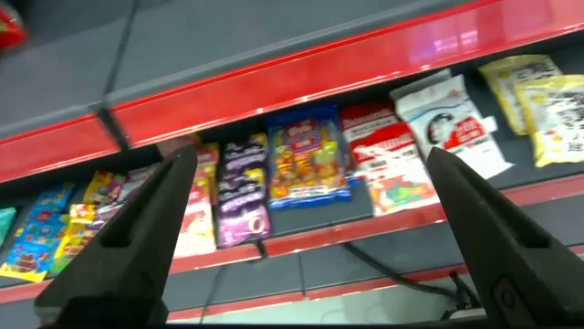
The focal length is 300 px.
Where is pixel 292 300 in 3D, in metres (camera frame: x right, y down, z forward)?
(0.002, 0.397, 0.933)

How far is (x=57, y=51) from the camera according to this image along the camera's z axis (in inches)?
13.81

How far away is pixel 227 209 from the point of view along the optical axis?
25.33 inches

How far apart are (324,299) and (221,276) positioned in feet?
1.10

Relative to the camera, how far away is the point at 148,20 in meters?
0.33

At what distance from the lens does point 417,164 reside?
56.9 cm

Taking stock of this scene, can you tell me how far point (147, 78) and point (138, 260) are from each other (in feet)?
0.79

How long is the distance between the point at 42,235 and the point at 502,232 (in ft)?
2.97

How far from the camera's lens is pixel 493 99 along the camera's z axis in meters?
0.63

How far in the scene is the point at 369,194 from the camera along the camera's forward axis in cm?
59.1

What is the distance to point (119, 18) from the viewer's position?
35.1 cm

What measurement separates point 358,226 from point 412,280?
42.9 centimetres

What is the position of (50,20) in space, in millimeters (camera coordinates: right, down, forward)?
(-324, -203, 402)

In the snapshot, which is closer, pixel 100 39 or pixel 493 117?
pixel 100 39

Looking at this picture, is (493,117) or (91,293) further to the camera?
(493,117)

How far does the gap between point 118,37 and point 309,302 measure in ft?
2.79

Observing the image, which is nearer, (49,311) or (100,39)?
(49,311)

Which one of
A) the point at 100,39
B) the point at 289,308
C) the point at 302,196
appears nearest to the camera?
the point at 100,39

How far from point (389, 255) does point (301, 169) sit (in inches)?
18.61

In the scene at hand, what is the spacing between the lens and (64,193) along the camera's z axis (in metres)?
0.77

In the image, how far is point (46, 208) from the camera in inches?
29.41

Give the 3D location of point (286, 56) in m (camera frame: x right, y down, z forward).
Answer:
(-0.004, -0.091, 0.237)

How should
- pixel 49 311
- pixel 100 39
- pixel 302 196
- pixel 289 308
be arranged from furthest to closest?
pixel 289 308
pixel 302 196
pixel 100 39
pixel 49 311
